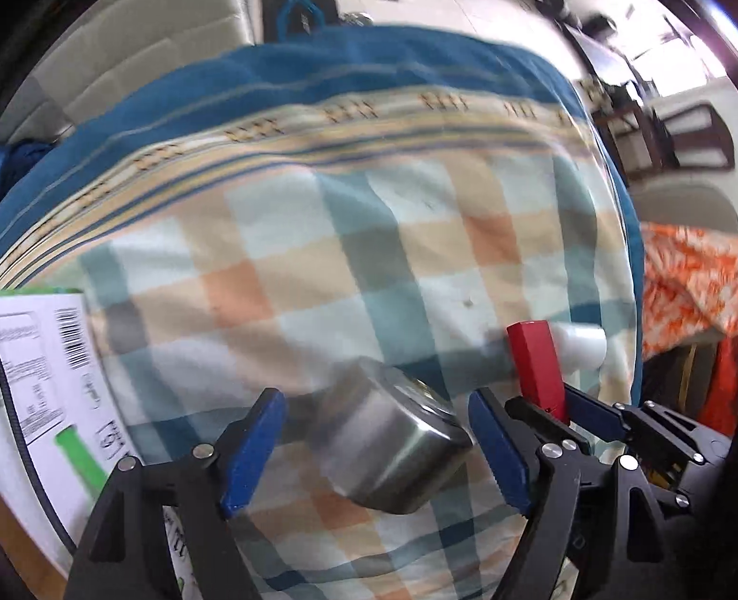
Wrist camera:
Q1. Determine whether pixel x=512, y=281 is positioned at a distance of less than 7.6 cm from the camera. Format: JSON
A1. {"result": false}

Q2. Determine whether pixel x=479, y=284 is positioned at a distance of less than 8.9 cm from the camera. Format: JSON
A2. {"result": false}

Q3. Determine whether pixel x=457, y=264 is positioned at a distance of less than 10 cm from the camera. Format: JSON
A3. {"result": false}

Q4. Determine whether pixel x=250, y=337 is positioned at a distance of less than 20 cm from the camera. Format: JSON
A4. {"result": true}

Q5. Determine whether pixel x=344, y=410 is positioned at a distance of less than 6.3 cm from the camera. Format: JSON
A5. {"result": false}

